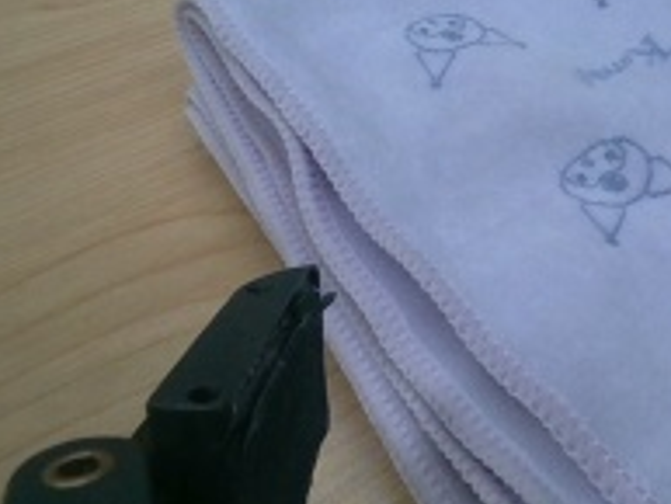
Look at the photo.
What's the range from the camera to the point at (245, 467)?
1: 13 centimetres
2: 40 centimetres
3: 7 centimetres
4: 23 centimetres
3
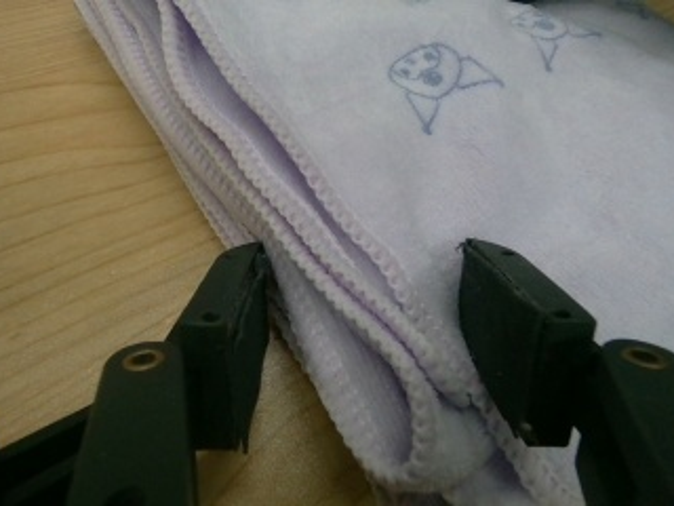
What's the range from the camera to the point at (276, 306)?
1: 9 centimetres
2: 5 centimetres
1
